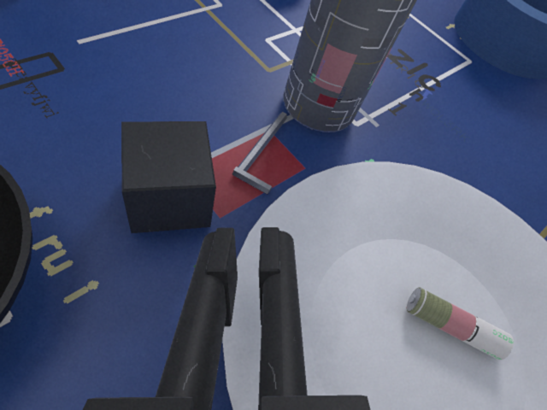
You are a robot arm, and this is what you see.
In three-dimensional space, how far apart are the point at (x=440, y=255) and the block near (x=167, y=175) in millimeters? Roughly 160 mm.
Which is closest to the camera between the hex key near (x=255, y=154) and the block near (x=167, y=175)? The block.
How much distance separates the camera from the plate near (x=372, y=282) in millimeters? Roughly 206 mm.
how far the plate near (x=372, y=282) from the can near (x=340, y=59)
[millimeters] Roughly 123 mm.
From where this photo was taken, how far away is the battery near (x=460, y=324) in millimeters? Roughly 189 mm.
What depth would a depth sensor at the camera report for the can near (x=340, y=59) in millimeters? Roughly 211 mm.
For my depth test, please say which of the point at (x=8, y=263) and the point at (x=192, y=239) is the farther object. The point at (x=192, y=239).
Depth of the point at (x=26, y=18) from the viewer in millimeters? Roughly 264 mm.
